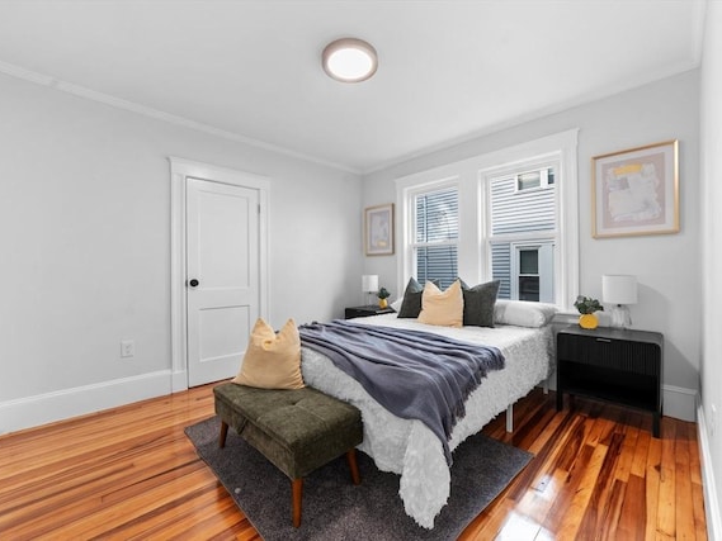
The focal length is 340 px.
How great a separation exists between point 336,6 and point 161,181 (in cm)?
217

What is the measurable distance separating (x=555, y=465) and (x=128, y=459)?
2.46 m

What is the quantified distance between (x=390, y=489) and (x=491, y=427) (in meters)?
0.99

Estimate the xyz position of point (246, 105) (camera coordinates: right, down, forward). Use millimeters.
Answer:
(-965, -1403, 2895)

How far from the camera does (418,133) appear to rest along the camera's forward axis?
11.4 feet

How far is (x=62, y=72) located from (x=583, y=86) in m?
3.84

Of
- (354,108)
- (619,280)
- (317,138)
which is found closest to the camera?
(619,280)

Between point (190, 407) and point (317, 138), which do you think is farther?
point (317, 138)

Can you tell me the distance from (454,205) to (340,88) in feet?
6.00

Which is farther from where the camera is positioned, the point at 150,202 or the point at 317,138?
the point at 317,138

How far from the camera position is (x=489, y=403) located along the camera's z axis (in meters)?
1.95

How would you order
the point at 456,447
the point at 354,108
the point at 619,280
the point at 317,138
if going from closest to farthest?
the point at 456,447 < the point at 619,280 < the point at 354,108 < the point at 317,138

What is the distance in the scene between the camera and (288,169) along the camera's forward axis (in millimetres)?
3973

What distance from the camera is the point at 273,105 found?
2891mm

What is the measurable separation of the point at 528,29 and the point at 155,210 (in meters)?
3.13

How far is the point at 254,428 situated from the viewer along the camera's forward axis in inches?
67.3

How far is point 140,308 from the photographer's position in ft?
9.71

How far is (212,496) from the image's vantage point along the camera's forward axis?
169 cm

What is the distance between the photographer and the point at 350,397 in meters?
1.79

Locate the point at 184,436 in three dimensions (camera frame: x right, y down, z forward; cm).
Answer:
(-118, 112, 230)

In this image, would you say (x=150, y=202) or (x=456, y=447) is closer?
(x=456, y=447)

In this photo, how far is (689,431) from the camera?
2.16 meters

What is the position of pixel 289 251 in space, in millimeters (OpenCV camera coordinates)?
(-827, -224, 3991)
